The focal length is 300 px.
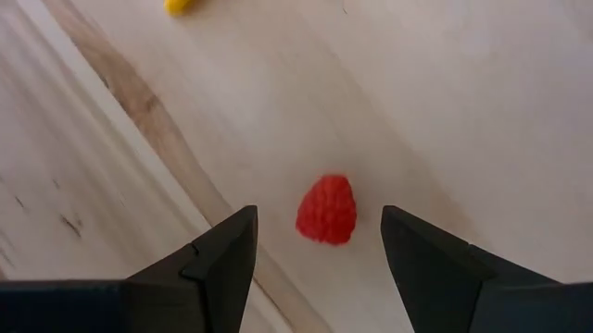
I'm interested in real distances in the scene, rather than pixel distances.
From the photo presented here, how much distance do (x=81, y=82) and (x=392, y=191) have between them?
15.1 centimetres

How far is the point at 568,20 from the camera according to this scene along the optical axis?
12.9 cm

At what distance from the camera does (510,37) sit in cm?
13.0

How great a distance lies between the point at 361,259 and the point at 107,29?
6.20 inches

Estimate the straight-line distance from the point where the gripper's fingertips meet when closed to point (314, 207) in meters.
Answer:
0.011

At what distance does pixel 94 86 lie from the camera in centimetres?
13.9

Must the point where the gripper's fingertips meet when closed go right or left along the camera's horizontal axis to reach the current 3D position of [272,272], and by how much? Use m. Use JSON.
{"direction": "left", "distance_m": 0.021}

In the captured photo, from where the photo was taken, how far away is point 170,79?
0.137 m

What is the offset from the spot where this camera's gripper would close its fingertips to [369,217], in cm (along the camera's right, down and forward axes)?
(2.0, 0.2, 2.0)

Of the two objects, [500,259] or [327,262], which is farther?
[327,262]

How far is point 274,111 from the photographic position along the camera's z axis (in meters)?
0.134

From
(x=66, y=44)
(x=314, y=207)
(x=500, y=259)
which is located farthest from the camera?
(x=66, y=44)

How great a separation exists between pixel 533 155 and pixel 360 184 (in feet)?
0.245

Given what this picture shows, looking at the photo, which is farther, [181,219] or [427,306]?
[181,219]

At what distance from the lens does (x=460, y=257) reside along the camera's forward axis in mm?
68

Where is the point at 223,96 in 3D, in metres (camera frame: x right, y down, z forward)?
(-0.034, -0.033, 0.135)

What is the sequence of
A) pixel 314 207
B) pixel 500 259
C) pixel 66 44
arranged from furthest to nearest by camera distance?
pixel 66 44
pixel 314 207
pixel 500 259

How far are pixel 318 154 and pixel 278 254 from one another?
47 millimetres

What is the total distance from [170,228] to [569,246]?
0.170 m

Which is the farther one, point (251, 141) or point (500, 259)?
point (251, 141)

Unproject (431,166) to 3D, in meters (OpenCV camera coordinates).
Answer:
(0.057, -0.001, 0.129)

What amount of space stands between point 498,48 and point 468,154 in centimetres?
4.9

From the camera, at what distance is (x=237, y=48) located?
0.136 m

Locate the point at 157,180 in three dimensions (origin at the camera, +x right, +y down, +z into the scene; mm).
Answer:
(-63, 5, 135)

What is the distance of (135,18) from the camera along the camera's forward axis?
139 millimetres

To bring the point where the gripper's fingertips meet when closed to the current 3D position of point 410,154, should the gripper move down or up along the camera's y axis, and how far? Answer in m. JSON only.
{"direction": "up", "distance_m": 0.026}

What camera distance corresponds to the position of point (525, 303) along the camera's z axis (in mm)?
49
